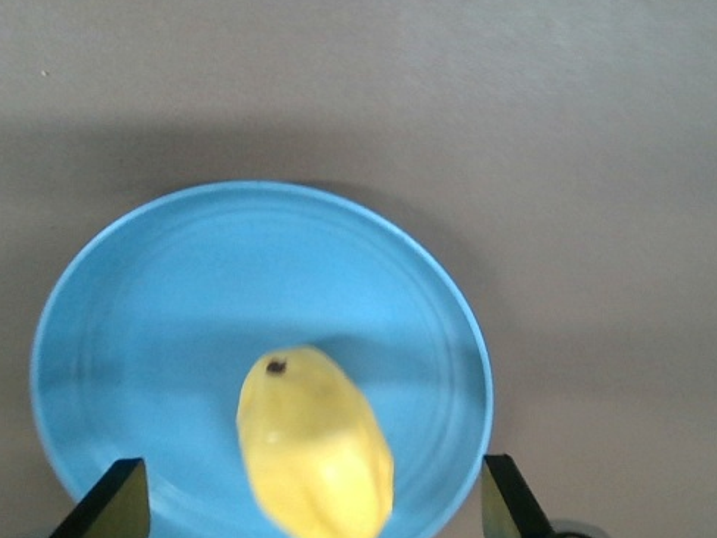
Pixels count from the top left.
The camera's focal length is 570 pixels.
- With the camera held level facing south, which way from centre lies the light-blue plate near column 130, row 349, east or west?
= east
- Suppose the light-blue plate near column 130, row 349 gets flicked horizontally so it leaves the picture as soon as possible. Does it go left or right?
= left
